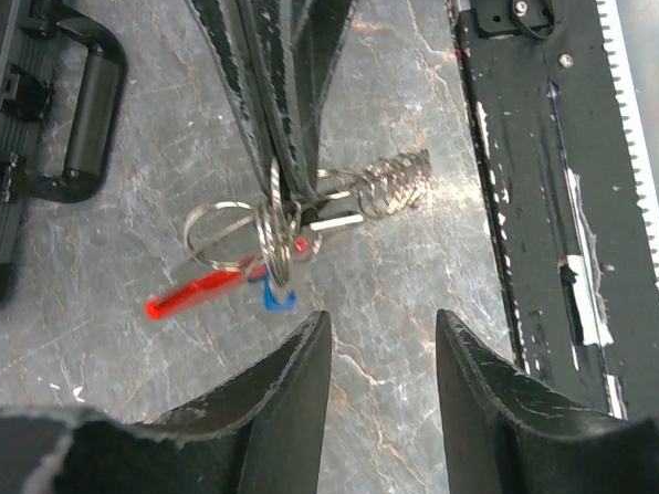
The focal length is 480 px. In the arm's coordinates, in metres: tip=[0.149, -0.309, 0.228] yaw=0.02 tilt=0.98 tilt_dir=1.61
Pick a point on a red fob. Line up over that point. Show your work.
Red fob: pixel (195, 296)
Spot straight below the gripper: (390, 315)
Gap right in the image ≈ -0.149 m
Gap up in the image ≈ 0.014 m
Image right, in the arm's axes = (cos(yaw), sin(yaw)) = (cos(0.02), sin(0.02)) = (1.000, 0.020)
Image up, in the arm's axes = (-sin(yaw), cos(yaw)) = (-0.020, 1.000)
Move = gap right × image right + gap up × image up = -0.149 × (1.000, 0.020) + 0.014 × (-0.020, 1.000) = (-0.149, 0.011) m
Goal = tip + move = (0.149, -0.309) + (-0.149, 0.011) = (0.000, -0.298) m
Length of the move = √((-0.149)² + 0.011²) = 0.149 m
Lined up before moving (within 0.02 m)? 0.149 ≥ 0.02, so no
